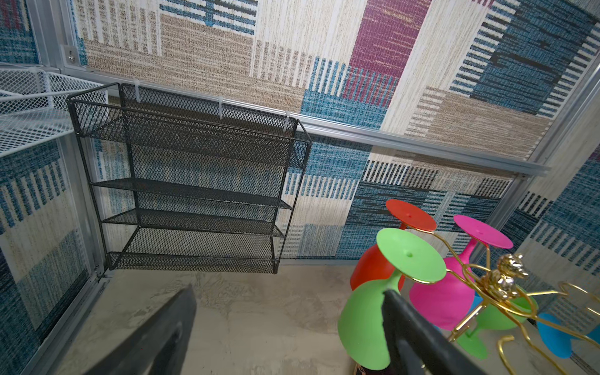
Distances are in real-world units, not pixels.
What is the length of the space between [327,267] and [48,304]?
61.5 centimetres

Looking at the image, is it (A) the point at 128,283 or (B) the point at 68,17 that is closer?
(B) the point at 68,17

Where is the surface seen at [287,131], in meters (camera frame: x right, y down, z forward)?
(-0.001, -0.098, 0.439)

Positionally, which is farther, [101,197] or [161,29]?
[101,197]

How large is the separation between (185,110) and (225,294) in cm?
38.5

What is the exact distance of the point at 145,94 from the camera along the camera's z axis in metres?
0.37

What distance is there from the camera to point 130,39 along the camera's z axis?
0.36 metres

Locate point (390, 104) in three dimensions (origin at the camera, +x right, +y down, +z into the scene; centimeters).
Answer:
(24.6, -17.2, 50.5)

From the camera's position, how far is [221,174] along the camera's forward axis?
506 millimetres

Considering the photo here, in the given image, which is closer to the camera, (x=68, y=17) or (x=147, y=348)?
(x=147, y=348)

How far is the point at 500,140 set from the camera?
0.62m

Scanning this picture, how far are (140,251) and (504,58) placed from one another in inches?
37.40

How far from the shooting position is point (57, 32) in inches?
13.03

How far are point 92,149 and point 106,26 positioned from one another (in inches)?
8.55

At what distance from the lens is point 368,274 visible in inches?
14.24

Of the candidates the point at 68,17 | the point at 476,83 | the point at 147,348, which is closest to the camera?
the point at 147,348

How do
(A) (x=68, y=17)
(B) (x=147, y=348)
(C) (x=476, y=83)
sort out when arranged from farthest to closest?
(C) (x=476, y=83) > (A) (x=68, y=17) > (B) (x=147, y=348)

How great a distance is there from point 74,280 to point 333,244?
64.7cm

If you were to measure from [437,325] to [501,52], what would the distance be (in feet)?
1.92

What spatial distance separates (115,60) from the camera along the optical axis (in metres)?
0.37

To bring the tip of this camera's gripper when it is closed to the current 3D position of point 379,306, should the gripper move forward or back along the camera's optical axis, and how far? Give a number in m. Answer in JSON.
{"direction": "forward", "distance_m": 0.172}

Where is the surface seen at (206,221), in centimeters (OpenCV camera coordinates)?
(-19.3, 8.8, 49.8)

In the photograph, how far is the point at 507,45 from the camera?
488mm

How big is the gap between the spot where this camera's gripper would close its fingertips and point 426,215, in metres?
0.33

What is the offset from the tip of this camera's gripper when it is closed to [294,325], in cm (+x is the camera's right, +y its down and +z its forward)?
(1.4, 24.3, 36.3)

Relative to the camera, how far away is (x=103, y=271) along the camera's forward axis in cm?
50.5

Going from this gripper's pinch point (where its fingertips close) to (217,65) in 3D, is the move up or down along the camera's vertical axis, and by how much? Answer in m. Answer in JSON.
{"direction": "up", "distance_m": 0.259}
